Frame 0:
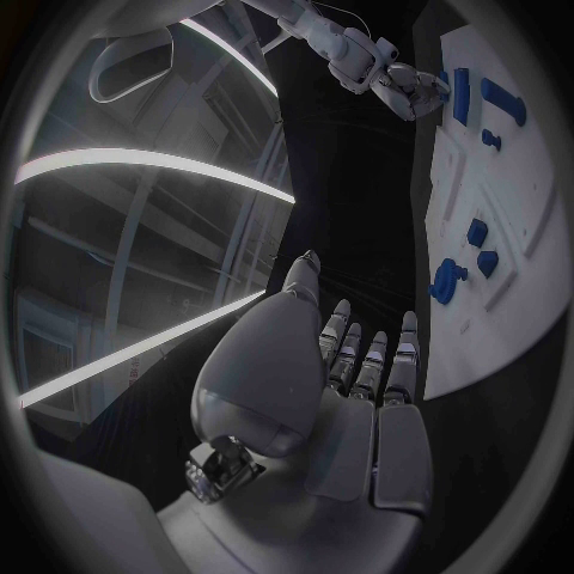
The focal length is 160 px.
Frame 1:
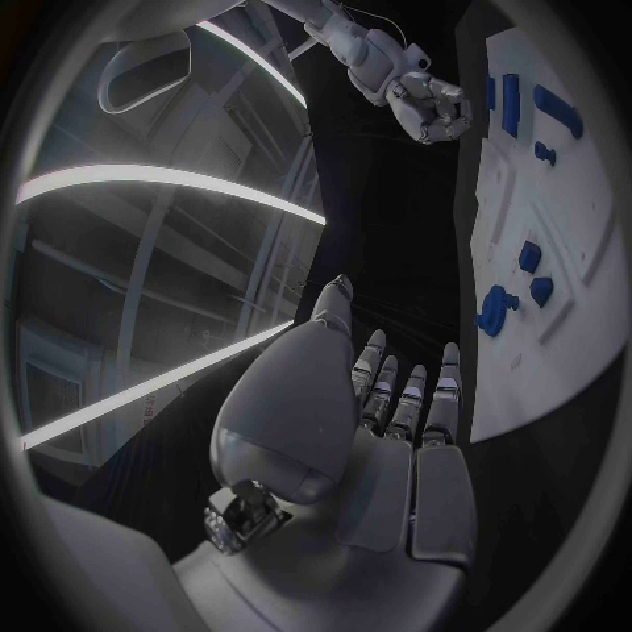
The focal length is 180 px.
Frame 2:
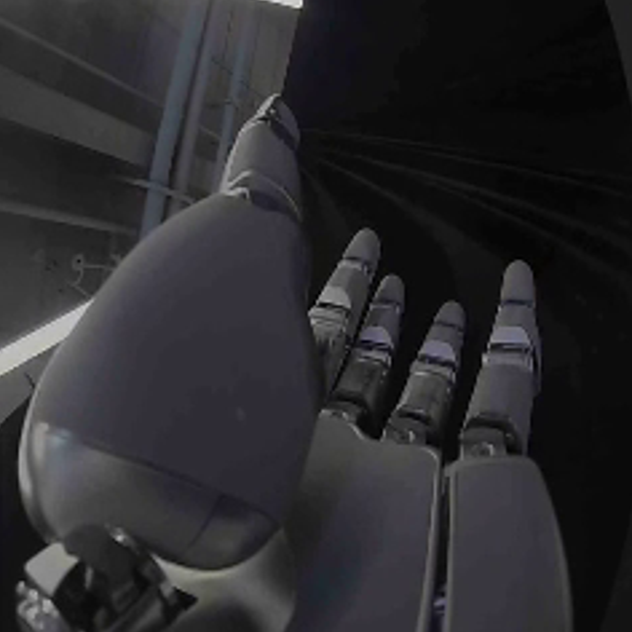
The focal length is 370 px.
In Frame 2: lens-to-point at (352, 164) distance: 1.25 m
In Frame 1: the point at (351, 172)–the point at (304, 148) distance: 2.25 m
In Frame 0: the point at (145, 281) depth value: 1.78 m
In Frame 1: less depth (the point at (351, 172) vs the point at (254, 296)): the point at (351, 172)
